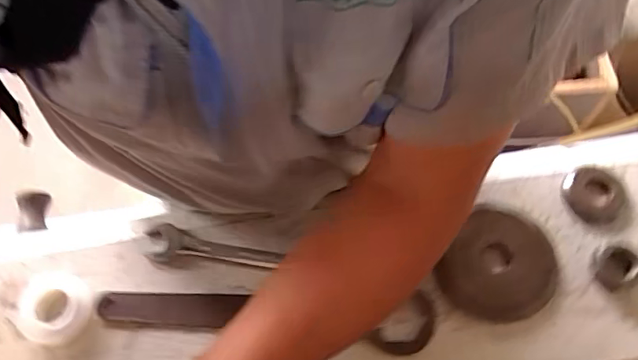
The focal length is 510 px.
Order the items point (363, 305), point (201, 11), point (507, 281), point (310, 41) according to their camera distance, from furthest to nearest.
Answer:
point (507, 281) → point (363, 305) → point (310, 41) → point (201, 11)

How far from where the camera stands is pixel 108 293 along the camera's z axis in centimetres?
53.1

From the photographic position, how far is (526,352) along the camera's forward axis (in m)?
0.501

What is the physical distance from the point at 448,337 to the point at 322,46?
0.359m

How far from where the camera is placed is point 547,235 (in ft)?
1.788

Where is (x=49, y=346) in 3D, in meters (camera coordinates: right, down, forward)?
(-0.276, 0.170, 0.510)

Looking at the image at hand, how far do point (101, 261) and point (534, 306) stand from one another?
45.5 centimetres

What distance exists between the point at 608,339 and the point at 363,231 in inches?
12.79

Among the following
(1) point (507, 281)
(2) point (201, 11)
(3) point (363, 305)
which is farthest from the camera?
(1) point (507, 281)

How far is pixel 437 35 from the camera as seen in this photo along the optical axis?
26.1 centimetres

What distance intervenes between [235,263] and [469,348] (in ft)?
0.832

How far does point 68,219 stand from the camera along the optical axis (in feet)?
2.771

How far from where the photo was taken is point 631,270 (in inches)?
20.37

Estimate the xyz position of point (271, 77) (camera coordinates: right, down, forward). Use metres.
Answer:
(-0.025, -0.053, 0.268)

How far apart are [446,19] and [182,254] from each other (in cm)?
39.0

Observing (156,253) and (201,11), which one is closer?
(201,11)

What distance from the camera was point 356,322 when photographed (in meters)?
0.354

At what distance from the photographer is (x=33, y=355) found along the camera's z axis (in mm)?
511

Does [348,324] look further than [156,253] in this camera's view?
No

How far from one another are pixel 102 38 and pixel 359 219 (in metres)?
0.199

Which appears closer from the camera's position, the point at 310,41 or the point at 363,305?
the point at 310,41

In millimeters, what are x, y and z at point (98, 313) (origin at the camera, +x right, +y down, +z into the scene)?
(-230, 139, 523)

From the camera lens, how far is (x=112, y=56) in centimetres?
25.4
